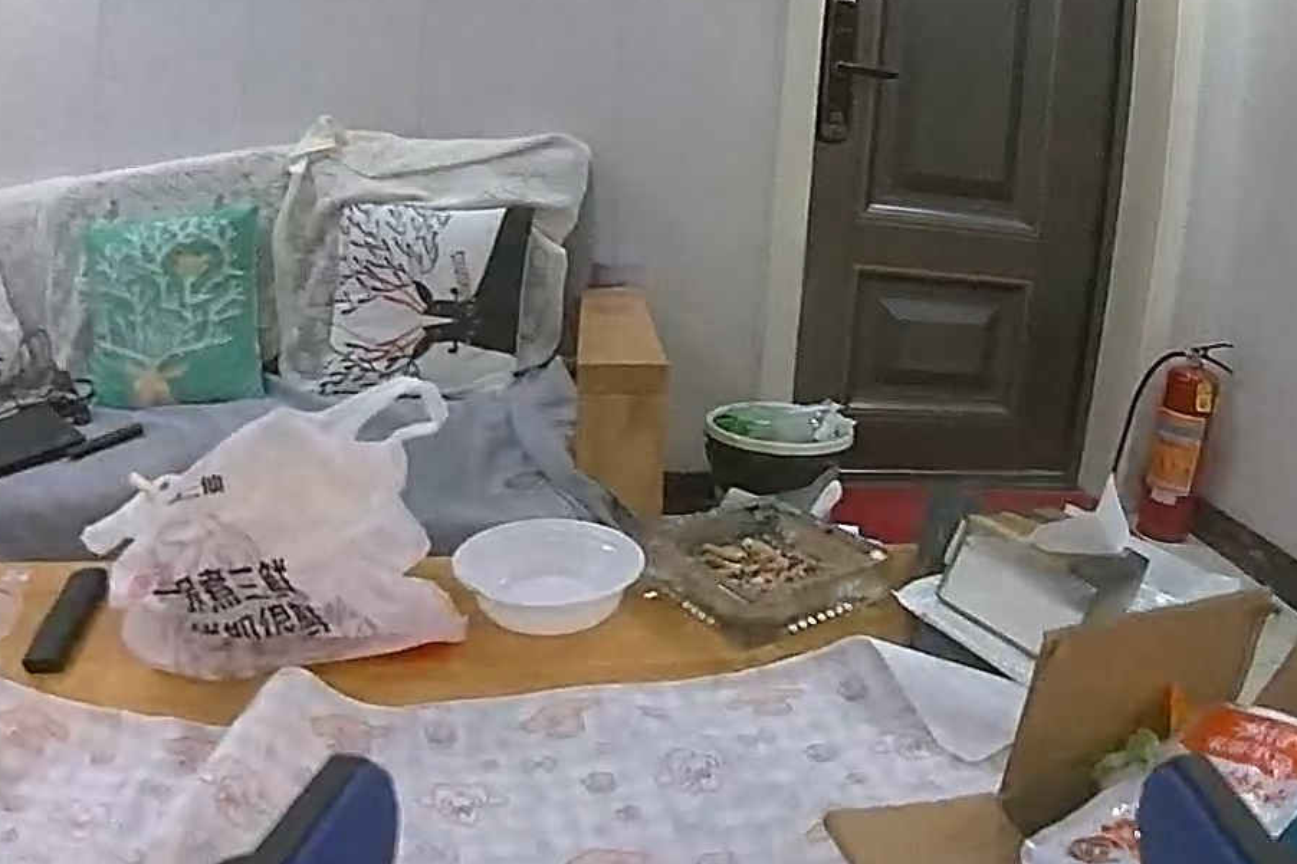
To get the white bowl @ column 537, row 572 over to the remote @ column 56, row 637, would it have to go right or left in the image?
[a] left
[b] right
a
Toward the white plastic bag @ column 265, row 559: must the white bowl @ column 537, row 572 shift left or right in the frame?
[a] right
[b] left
b
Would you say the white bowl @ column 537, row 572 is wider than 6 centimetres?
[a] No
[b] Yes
b
